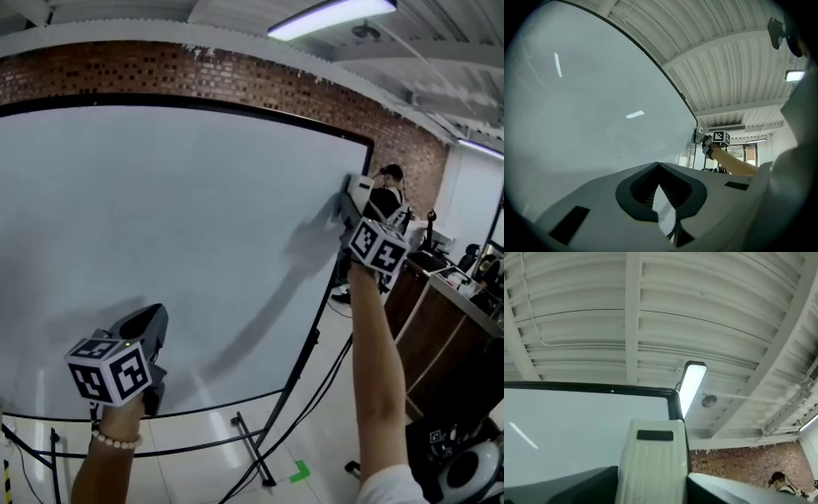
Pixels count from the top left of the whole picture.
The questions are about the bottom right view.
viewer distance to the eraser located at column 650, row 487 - 0.07 m.
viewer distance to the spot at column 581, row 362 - 1.49 m.
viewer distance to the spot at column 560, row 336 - 1.25 m.
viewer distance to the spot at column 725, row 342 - 1.47 m.
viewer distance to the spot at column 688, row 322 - 1.32 m.
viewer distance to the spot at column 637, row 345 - 1.24 m.
